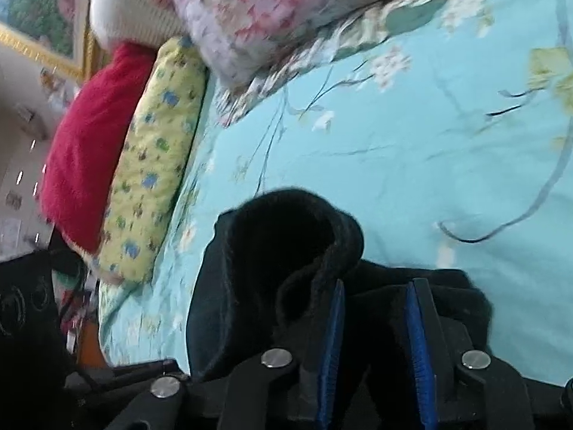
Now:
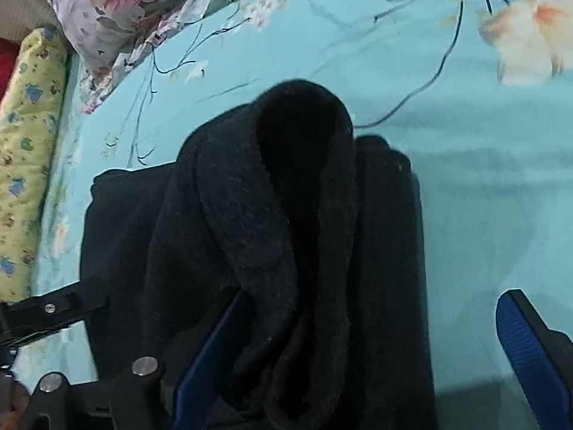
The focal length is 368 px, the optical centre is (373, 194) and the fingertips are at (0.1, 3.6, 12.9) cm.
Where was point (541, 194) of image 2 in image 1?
out of view
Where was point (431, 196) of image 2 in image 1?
[503, 339]
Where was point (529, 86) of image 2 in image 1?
out of view
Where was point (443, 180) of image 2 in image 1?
[515, 326]
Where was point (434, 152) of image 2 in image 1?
[513, 294]
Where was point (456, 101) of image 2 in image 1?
[544, 248]
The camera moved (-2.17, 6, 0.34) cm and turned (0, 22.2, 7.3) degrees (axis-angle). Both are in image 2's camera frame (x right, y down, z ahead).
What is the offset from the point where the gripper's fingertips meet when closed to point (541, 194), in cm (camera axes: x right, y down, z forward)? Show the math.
Match in image 1: out of view, so can't triangulate
Depth by eye ≈ 13.4 cm
Right of the camera ≈ 6.6 cm
Down from the camera ≈ 0.0 cm
Offset = (right, down, depth) - fingertips = (6.6, 0.0, 13.4) - (0.1, 3.6, 12.9) = (6.5, -3.6, 0.5) cm
Is that point where the fingertips would close? no
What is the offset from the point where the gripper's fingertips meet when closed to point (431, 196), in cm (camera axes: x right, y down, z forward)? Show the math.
Match in image 1: (503, 339)
Lens distortion: too large to triangulate
Depth by eye ≈ 15.9 cm
Right of the camera = (x - centre x) * depth / focal length = (431 - 373) * 15.9 / 368 = 2.5 cm
Down from the camera = (y - centre y) * depth / focal length = (196 - 194) * 15.9 / 368 = 0.1 cm
Offset = (right, down, depth) - fingertips = (2.5, 0.1, 15.9) - (0.1, 3.6, 12.9) = (2.4, -3.5, 3.0) cm
Is that point where the fingertips would close? no
